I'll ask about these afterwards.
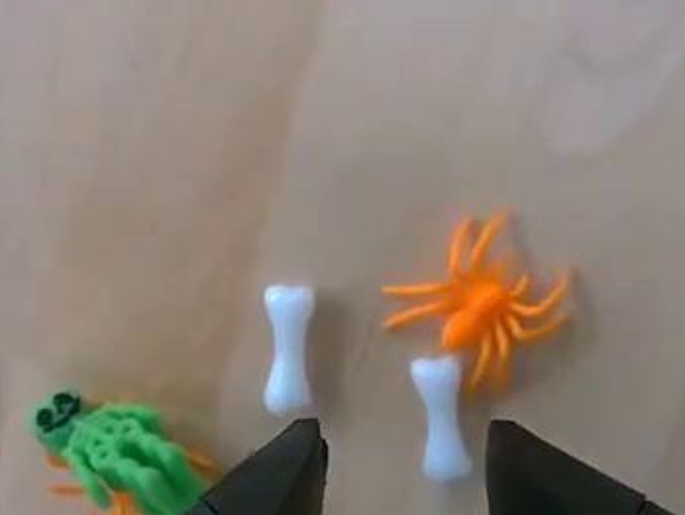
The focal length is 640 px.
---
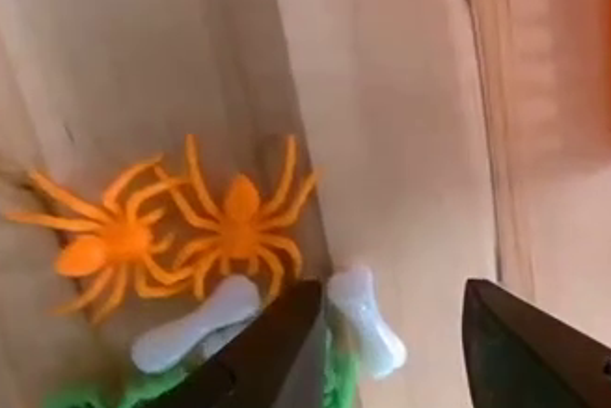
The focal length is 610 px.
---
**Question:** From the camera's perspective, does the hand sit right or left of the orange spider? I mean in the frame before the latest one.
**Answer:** left

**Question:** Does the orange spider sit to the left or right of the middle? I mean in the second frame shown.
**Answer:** left

